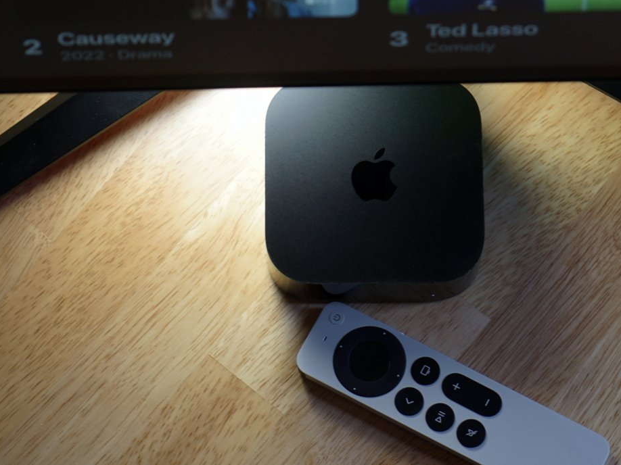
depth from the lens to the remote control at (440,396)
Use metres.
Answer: about 0.551 m
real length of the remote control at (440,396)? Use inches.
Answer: about 5.1 in
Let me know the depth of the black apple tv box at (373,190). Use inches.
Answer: about 21.9 in
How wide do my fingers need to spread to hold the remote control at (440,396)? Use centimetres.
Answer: about 3.2 cm
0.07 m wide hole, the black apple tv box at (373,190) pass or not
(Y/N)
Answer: N
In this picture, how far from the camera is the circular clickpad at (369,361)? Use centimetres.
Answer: about 55.7 cm
